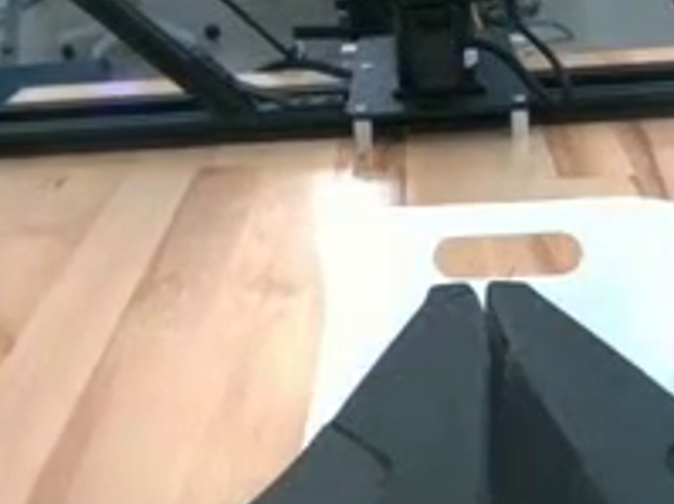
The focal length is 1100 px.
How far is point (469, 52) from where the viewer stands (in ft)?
2.482

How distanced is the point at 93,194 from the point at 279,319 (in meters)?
0.227

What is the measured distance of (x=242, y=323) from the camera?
53.0 centimetres

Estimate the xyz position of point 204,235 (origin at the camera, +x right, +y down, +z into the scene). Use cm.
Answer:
(-7.4, -1.1, 62.7)

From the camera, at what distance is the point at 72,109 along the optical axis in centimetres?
81.5

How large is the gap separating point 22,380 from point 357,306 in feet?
0.589

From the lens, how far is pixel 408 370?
0.277ft

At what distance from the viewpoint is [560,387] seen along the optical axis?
0.267 feet

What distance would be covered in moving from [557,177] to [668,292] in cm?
29.2

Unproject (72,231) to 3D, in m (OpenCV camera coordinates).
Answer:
(-0.153, -0.013, 0.649)

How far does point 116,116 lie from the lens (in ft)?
2.609

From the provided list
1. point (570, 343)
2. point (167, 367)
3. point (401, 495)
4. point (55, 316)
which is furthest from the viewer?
point (55, 316)

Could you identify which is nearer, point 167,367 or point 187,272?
point 167,367

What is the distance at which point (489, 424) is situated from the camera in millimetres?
79

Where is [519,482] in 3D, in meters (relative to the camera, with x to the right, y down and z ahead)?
(0.014, 0.018, 0.086)

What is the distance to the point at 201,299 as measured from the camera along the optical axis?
55.6 cm

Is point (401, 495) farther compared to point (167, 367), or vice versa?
point (167, 367)

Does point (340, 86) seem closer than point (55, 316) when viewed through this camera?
No

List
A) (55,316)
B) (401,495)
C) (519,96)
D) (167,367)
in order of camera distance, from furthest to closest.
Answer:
(519,96)
(55,316)
(167,367)
(401,495)

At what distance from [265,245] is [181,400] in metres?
0.155

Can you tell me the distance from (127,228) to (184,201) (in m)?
0.046

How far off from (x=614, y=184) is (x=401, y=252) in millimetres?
258

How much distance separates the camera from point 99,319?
1.794ft
